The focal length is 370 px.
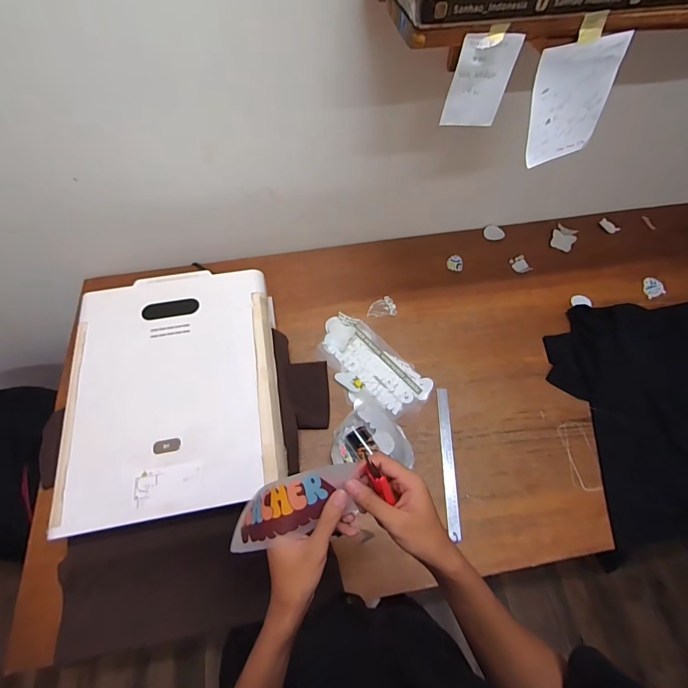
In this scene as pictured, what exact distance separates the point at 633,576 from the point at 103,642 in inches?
71.87

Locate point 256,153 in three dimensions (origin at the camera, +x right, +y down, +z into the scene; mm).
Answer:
(-238, -518, 1006)

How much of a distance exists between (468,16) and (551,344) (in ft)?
2.609

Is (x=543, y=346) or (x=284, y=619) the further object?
(x=543, y=346)

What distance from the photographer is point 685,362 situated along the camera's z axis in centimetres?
111.9

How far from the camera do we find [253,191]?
1.080 meters

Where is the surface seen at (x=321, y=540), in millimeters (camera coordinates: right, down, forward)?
(-23, 199, 374)

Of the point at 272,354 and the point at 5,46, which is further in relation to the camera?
the point at 5,46

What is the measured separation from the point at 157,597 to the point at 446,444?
2.179 feet

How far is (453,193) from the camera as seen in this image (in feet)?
3.585

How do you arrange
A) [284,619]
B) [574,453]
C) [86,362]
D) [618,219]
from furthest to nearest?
[618,219] → [574,453] → [86,362] → [284,619]

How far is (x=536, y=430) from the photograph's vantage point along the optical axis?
0.893m

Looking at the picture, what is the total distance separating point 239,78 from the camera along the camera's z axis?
0.882 m

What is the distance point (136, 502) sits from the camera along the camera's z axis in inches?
25.35

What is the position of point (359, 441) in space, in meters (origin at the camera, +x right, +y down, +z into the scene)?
(0.034, 0.216, 0.818)

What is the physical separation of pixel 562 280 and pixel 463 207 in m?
0.367

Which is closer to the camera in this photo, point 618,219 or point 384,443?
point 384,443

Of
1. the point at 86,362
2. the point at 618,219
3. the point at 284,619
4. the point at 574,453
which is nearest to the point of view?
the point at 284,619

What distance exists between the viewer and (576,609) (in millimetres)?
1390

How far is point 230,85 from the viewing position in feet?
2.936

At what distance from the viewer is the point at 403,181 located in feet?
3.413

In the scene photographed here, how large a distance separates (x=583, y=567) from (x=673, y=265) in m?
1.184

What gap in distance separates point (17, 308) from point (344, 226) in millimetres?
1789
